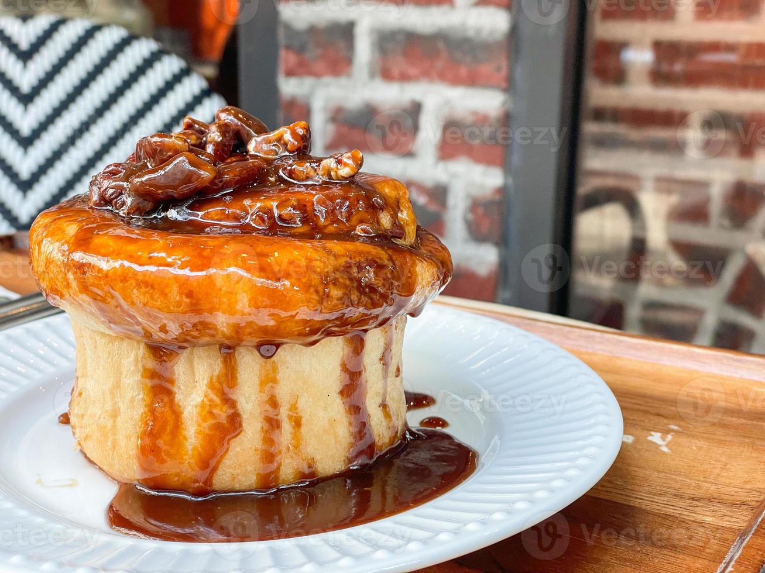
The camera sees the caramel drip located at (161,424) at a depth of 29.4 cm.
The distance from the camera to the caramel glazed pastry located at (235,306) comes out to 27.0 cm.
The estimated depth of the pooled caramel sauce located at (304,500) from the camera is 28.9 cm.
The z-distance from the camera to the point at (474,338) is 36.8 cm.
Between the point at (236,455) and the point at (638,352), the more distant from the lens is the point at (638,352).
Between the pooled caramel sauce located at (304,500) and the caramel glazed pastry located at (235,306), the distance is 5.2 cm.
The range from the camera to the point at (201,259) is 27.0 cm.
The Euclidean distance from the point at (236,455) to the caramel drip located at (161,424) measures 2.0 cm.
